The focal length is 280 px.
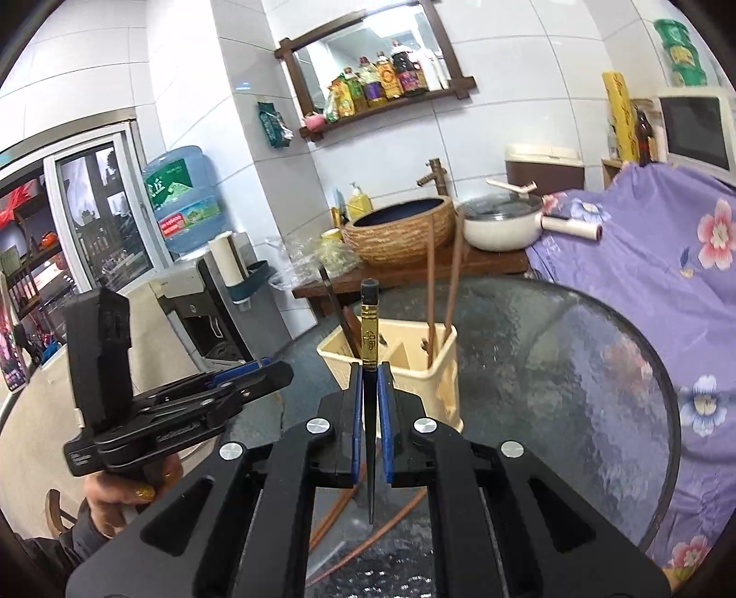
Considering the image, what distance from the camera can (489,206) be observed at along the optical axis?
0.748 m

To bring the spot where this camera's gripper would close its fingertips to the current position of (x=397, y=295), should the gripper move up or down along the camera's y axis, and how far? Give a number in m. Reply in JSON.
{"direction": "up", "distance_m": 0.040}

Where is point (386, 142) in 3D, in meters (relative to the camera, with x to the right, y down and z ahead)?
(0.077, -0.650, 1.066)

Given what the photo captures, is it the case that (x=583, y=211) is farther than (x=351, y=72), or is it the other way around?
(x=351, y=72)

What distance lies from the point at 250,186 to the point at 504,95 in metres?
1.039

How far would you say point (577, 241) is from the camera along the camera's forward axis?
1.890 feet

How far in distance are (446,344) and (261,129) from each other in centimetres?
104.1

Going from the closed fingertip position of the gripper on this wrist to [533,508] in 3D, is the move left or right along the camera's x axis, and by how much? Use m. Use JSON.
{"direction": "right", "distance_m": 0.036}

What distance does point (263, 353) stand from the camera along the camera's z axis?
106.0 cm

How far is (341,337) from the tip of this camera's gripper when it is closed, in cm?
21.4

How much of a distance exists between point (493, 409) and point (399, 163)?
1.046m

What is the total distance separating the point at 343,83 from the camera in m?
0.898

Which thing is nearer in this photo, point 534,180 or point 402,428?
point 402,428

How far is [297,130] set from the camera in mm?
1097

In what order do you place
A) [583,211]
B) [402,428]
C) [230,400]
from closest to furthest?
[402,428] → [230,400] → [583,211]

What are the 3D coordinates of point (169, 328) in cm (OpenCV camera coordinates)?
(-82.8, 13.1, 97.0)

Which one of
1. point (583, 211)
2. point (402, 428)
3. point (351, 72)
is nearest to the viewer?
point (402, 428)

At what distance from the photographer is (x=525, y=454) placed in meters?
0.061

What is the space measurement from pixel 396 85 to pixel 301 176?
552 millimetres

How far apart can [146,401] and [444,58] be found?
1.266 meters

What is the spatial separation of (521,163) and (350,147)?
2.357 ft

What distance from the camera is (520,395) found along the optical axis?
337 millimetres

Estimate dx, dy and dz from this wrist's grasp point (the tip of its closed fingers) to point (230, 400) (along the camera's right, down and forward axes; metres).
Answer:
(-0.081, 0.024, 0.014)

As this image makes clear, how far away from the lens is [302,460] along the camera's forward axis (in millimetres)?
63

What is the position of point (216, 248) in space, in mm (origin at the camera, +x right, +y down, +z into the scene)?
(-488, -157, 811)

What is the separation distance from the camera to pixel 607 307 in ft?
1.303

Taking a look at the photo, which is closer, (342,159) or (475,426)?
(475,426)
